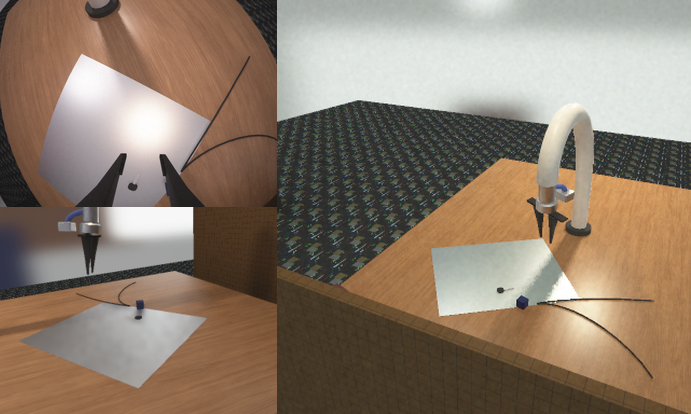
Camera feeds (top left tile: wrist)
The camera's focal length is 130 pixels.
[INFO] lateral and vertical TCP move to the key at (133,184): 21 millimeters left; 143 millimeters down
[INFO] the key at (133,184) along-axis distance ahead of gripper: 107 millimeters
